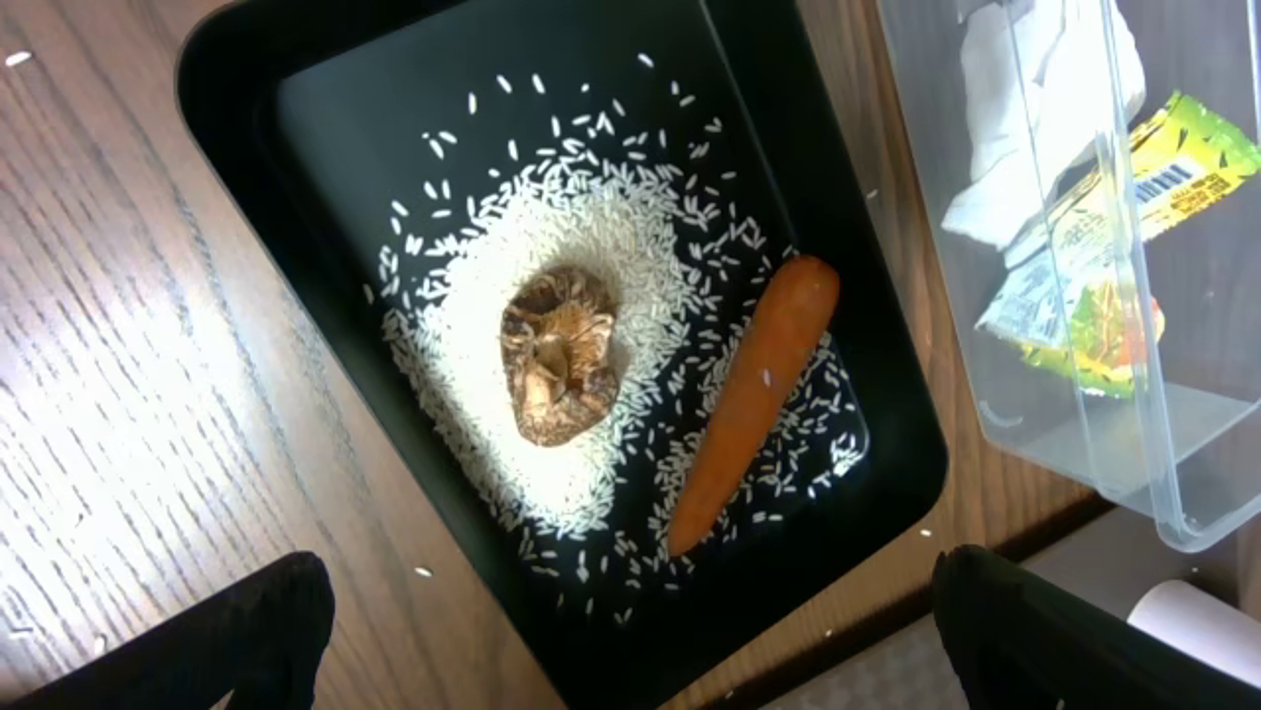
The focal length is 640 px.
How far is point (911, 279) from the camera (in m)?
0.301
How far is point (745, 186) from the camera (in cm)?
26.3
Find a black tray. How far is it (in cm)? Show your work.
Pixel: (733, 46)
Opposite edges: (369, 403), (826, 105)
Size in the image = sqrt((826 - 369)**2 + (403 - 105)**2) = 546 px
Real size ~ 19.5 cm
Depth = focal length * real size / size in the image = 640 * 19.5 / 546 = 22.9 cm
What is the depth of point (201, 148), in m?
0.174
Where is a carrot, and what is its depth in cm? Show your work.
Pixel: (785, 328)
Opposite edges: (672, 554), (819, 260)
Size in the image = sqrt((819 - 672)**2 + (554 - 260)**2) = 329 px
Real size ~ 13.6 cm
Depth = focal length * real size / size in the image = 640 * 13.6 / 329 = 26.5 cm
